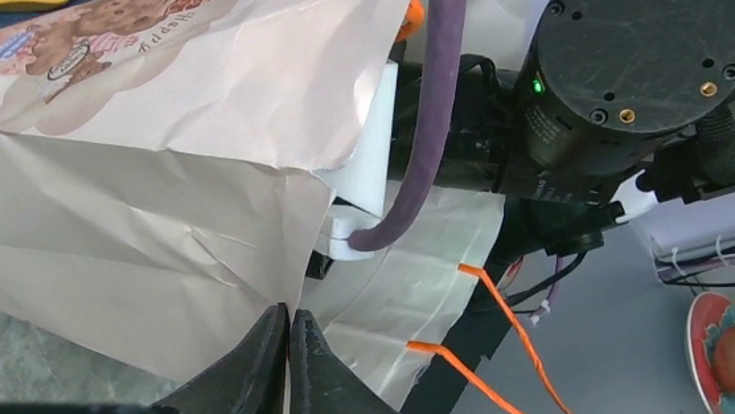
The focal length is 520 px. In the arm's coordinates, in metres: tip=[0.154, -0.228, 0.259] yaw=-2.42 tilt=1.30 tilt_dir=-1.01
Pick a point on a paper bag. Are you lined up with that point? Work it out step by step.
Paper bag: pixel (105, 160)
Going straight down, the gripper lands at: (122, 398)
Offset right in the image ~ -0.055 m
Offset up in the image ~ 0.044 m
Image right, in the arm's axes = (cos(yaw), sin(yaw)) = (cos(-2.42), sin(-2.42)) = (-0.751, -0.661)
Image up, in the arm's axes = (-sin(yaw), cos(yaw)) = (0.661, -0.751)
Move = offset right * image right + offset up * image up = -0.055 * (-0.751, -0.661) + 0.044 * (0.661, -0.751) = (0.070, 0.003) m
Target = tip + move = (0.154, -0.228) + (0.070, 0.003) = (0.224, -0.225) m
Distance to move = sqrt(0.070**2 + 0.003**2) = 0.070 m
Lined up (within 0.02 m)? 0.070 >= 0.02, so no
